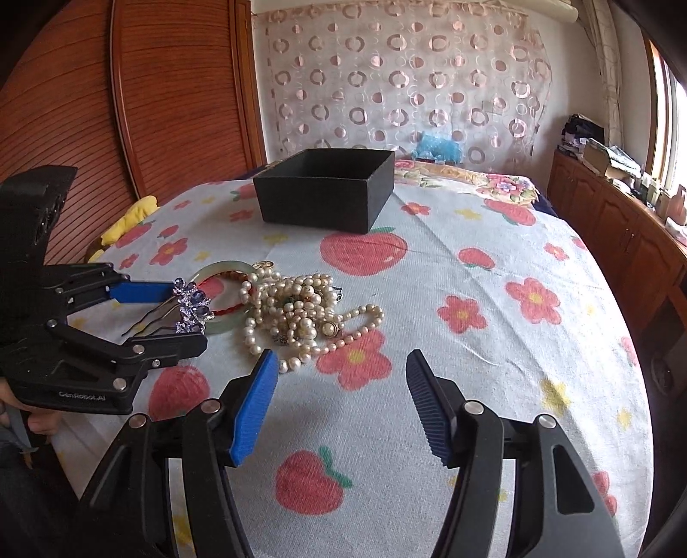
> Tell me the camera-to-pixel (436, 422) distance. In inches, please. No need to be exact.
3 in
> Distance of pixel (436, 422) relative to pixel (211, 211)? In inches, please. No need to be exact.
15 in
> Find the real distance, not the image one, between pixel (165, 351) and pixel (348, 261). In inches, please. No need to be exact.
6 in
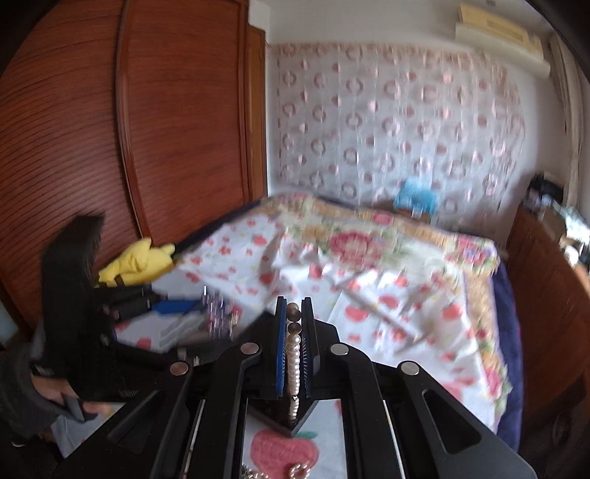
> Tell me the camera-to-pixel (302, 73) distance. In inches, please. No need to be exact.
63 in
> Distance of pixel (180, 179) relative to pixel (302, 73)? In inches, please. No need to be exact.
62 in
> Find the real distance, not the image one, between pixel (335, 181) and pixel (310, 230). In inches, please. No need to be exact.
41 in
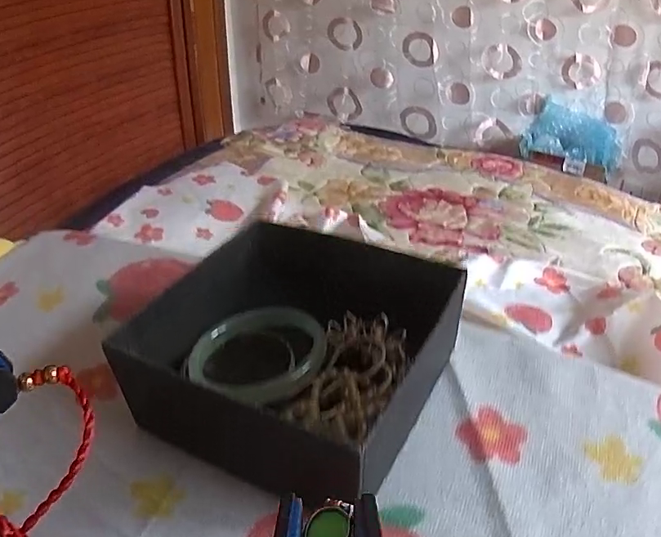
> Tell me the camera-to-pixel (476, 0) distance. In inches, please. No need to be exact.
66 in
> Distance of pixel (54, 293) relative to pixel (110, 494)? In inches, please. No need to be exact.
8 in
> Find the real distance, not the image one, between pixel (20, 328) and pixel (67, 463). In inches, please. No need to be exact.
6 in
